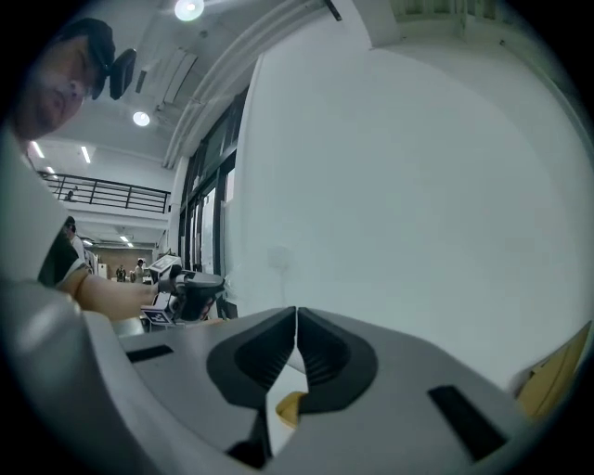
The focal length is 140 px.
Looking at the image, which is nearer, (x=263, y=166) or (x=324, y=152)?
(x=324, y=152)

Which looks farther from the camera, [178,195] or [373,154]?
[178,195]

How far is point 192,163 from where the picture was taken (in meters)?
3.70

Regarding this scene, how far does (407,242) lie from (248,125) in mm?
1360

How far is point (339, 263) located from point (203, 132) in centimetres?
484.9

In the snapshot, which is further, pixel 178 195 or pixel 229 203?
pixel 178 195

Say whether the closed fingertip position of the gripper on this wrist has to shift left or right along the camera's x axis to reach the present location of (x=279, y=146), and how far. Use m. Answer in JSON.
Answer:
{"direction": "left", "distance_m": 0.098}

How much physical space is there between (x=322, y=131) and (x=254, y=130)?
638 mm

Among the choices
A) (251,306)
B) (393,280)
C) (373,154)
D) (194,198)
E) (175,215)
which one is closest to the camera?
(393,280)

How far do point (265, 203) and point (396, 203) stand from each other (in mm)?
615

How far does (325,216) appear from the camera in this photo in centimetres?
54.8

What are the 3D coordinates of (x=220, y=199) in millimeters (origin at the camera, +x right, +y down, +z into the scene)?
(-1098, -519, 1808)

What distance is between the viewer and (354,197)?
48.7 centimetres

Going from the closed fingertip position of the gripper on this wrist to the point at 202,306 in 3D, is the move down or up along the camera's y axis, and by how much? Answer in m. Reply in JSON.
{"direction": "down", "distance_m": 0.101}

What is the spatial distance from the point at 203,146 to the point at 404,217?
4855 millimetres

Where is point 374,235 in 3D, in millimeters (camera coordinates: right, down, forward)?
(258, -4, 439)

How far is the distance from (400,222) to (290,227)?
0.45m

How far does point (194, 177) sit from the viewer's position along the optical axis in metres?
3.00

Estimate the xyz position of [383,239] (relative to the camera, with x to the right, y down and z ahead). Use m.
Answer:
(0.284, 0.011, 0.422)

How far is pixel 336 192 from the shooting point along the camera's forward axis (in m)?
0.53

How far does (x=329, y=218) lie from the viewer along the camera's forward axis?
537mm

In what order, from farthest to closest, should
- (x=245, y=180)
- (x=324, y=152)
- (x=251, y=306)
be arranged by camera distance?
(x=245, y=180), (x=251, y=306), (x=324, y=152)

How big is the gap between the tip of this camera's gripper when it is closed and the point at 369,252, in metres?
0.42

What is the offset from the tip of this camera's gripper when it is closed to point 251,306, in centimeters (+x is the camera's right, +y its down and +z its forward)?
(-27.5, 37.0, 66.4)

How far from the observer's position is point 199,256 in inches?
83.40

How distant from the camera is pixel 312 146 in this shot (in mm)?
604

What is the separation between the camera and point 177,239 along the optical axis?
3.27 meters
